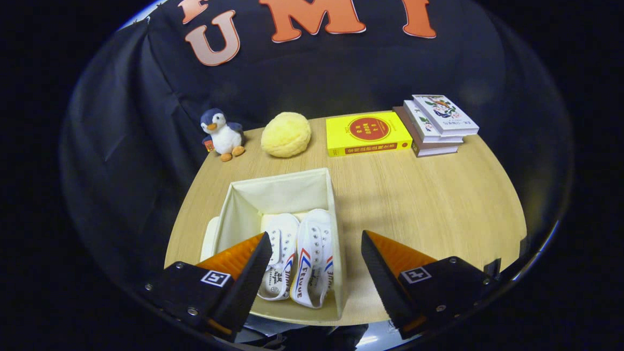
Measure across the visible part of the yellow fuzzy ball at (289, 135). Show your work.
True span: about 15.3 cm
Endpoints: (261, 135), (311, 135)
Span in the image = 311 - 261 = 50 px
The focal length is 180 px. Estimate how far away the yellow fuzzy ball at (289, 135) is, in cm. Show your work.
Depth = focal length * true span / span in the image = 180 * 15.3 / 50 = 55.1 cm
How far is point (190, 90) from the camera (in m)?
0.73
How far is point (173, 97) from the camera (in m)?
0.71
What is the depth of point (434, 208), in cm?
34.2
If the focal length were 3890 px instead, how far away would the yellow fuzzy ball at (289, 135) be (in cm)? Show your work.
Depth = focal length * true span / span in the image = 3890 * 15.3 / 50 = 1190.3 cm
